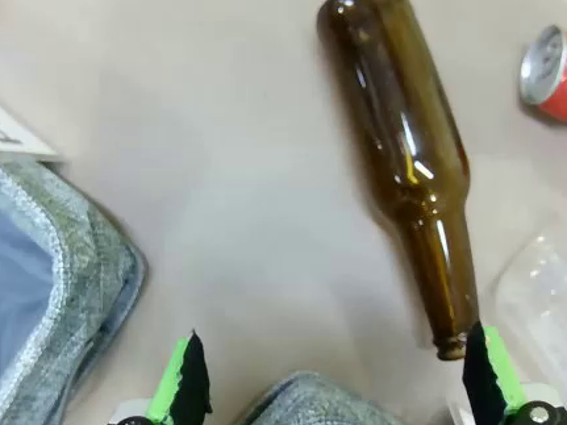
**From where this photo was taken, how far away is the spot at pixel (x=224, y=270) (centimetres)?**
About 24.6 centimetres.

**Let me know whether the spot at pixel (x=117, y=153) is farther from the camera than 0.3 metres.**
No.

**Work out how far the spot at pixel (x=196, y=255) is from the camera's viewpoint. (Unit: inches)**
About 9.7 inches.

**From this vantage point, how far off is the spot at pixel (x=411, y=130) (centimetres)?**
About 21.5 centimetres.

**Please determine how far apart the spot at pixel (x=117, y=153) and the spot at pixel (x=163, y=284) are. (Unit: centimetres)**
About 7.6 centimetres.

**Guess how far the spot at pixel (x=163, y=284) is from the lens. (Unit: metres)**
About 0.242 metres.

